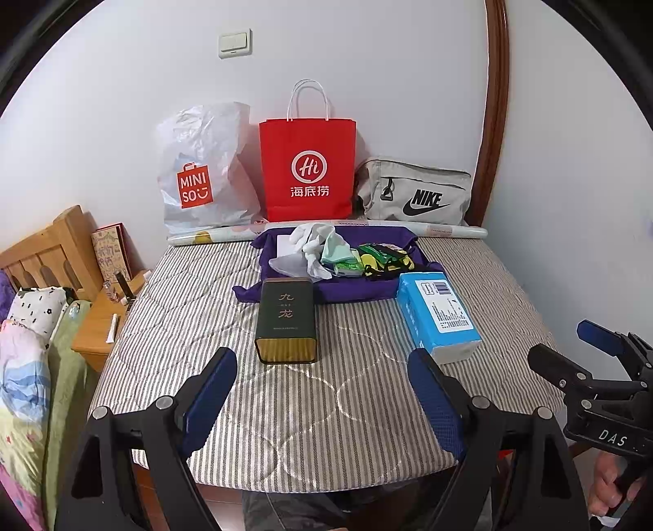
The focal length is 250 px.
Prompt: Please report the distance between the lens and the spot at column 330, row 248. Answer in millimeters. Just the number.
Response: 475

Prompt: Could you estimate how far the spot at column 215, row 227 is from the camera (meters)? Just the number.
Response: 0.567

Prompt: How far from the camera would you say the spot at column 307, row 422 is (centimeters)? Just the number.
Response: 28.2

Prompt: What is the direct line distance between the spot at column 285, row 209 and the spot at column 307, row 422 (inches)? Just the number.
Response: 20.2

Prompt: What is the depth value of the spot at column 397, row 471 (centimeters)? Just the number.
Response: 22.8

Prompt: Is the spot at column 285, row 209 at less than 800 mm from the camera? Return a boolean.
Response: true

